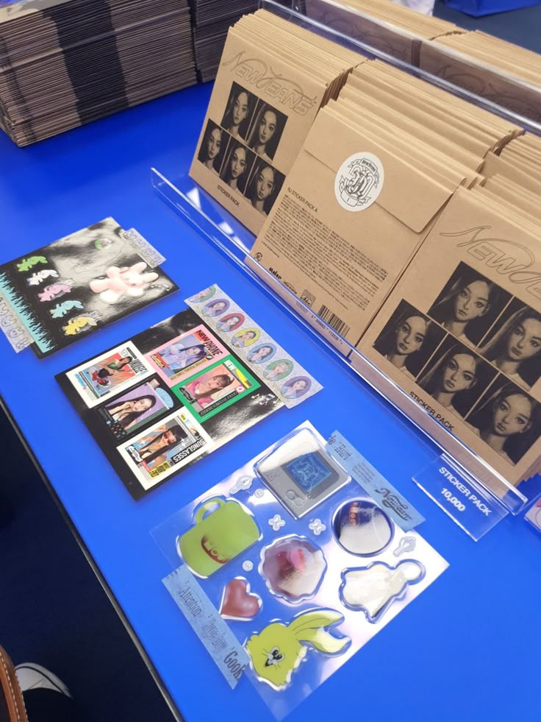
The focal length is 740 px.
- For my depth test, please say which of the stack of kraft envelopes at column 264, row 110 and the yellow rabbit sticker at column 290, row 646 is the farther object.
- Looks like the stack of kraft envelopes.
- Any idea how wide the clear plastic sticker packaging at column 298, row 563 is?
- 14.0 cm or so.
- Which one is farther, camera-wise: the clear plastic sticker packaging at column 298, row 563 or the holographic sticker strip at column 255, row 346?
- It would be the holographic sticker strip.
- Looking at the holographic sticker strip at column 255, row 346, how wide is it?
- About 2.7 cm, judging by the image.
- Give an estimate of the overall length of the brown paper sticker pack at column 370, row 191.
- Approximately 18.3 cm.
